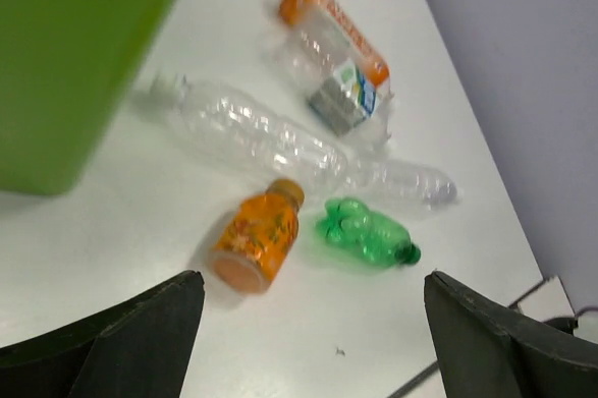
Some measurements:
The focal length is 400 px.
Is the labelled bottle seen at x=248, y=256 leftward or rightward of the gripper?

left

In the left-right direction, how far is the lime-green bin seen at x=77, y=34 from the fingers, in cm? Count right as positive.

-9

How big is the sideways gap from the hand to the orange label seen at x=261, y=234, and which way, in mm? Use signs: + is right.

-54

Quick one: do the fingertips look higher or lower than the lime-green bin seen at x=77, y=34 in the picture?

lower

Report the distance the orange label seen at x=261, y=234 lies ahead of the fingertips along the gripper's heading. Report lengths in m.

0.14

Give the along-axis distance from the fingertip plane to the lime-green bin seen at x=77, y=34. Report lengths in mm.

74

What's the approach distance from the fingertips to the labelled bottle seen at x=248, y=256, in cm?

11

